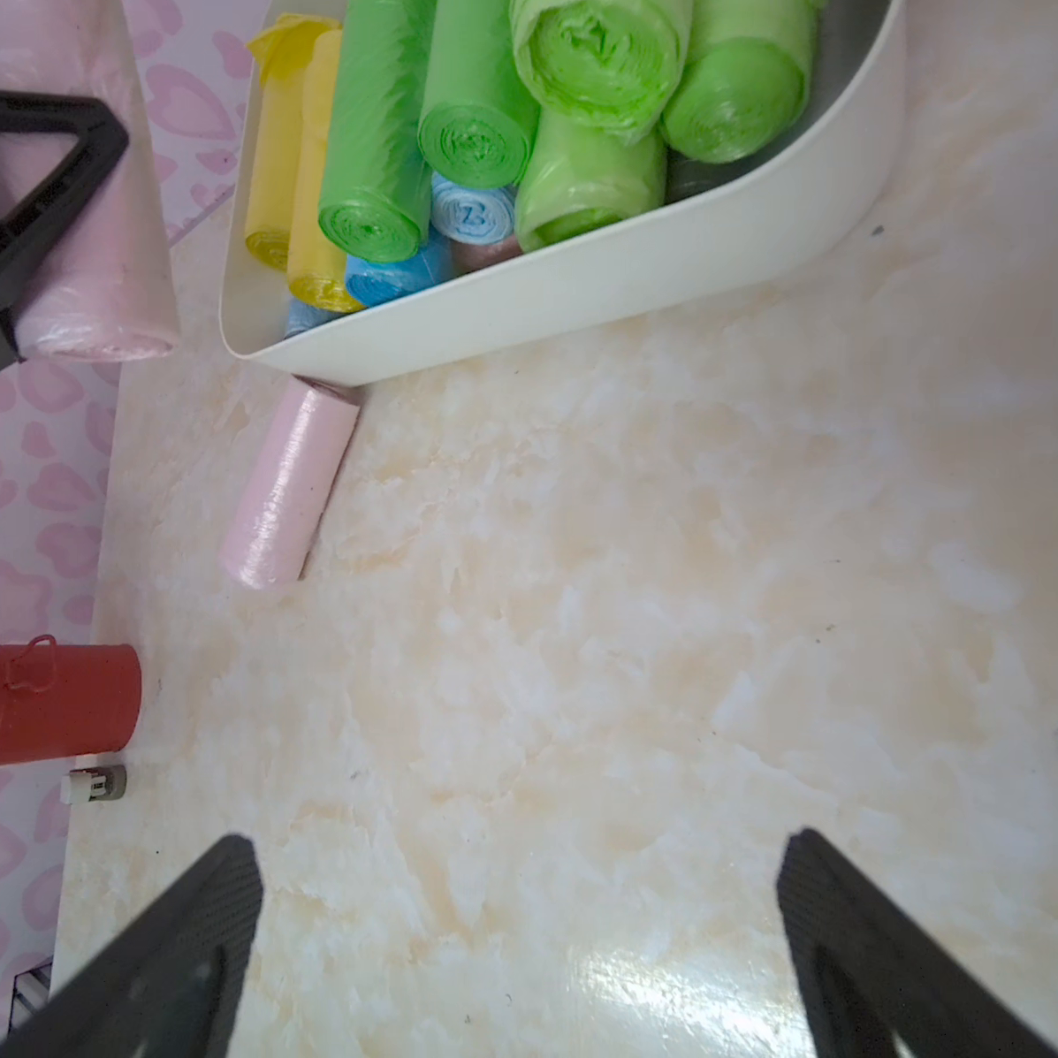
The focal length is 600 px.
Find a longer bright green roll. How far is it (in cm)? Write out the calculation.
Pixel: (600, 50)
Edge pixels: (517, 69), (682, 69)
Size in pixels = 682 - 517 = 165 px
Actual size ≈ 5.0 cm
Distance = focal length × actual size / size in pixels = 600 × 5.0 / 165 = 18.2 cm
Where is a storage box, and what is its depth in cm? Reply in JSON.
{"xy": [719, 242], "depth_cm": 20.5}
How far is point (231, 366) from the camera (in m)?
0.522
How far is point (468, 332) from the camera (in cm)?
29.5
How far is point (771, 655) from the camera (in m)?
0.227
